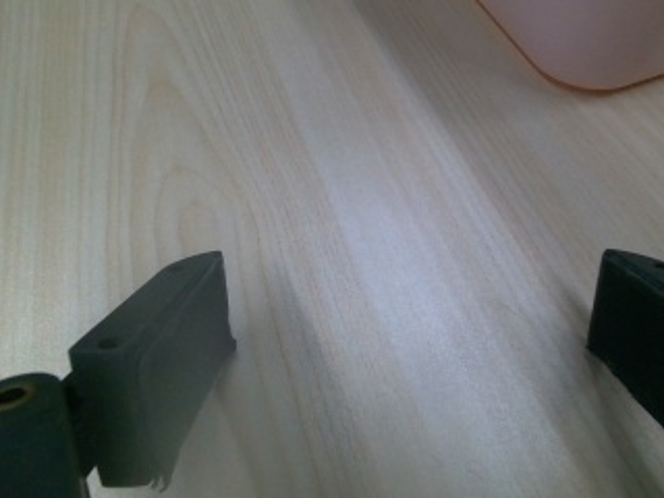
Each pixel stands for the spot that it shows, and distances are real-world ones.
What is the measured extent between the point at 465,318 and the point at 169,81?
13.1 cm

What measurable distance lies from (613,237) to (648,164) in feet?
0.110

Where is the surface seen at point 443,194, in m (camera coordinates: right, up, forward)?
(0.035, 0.017, 0.137)

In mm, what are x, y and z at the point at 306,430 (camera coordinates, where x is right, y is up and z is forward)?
(-6, -43, 107)

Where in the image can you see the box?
(635, 40)

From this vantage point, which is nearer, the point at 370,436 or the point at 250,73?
the point at 370,436

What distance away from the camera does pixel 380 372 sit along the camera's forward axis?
112 mm

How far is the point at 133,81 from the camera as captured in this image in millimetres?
167

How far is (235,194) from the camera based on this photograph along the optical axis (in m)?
0.141

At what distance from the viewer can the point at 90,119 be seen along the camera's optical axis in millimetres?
159

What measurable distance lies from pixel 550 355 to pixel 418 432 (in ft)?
0.130

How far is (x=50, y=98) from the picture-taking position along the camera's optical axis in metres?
0.165

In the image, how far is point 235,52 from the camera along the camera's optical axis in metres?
0.172

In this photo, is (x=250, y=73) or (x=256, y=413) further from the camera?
(x=250, y=73)

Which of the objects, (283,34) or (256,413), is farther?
(283,34)

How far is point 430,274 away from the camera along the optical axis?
12.6 centimetres

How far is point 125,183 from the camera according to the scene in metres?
0.144

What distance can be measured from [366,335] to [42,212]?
103mm
